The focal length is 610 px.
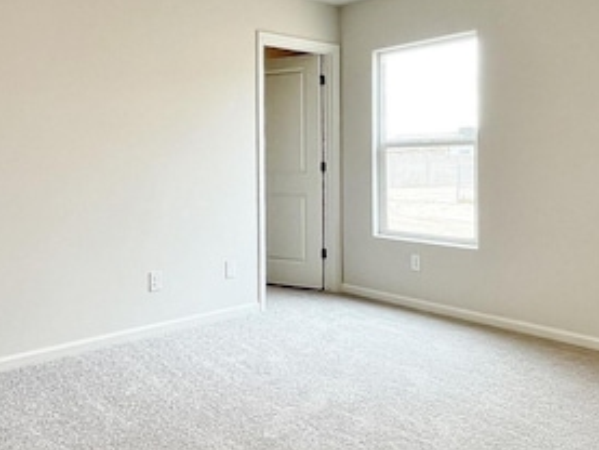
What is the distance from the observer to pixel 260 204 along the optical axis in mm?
4640

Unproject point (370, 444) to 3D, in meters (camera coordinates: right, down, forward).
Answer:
(0.27, 0.85, 2.63)

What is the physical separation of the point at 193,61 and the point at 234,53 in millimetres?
378

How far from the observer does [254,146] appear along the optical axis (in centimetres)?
455

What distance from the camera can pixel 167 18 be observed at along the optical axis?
12.8 ft

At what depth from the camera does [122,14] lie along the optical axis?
365 cm

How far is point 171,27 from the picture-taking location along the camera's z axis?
3926 mm

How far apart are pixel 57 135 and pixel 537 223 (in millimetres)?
3020

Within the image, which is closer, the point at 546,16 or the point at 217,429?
the point at 217,429

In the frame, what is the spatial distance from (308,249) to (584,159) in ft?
7.98

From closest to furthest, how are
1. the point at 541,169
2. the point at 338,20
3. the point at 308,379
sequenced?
1. the point at 308,379
2. the point at 541,169
3. the point at 338,20

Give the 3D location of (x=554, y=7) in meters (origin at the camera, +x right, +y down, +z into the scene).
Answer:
(1.58, -1.36, 3.72)

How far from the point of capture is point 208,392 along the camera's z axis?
3.16 metres

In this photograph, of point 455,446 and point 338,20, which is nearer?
point 455,446

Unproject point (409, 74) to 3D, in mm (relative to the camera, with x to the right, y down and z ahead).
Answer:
(864, -1208, 4756)

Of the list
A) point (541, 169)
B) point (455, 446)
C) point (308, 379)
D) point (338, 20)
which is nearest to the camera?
point (455, 446)

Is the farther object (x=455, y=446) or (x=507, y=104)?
(x=507, y=104)

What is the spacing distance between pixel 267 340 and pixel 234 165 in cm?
126

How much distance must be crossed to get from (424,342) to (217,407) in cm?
153

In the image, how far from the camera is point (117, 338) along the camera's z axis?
3871 mm

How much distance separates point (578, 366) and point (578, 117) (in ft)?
4.65

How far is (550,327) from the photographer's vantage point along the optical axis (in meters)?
4.06

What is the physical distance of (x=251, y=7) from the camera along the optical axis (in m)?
4.39
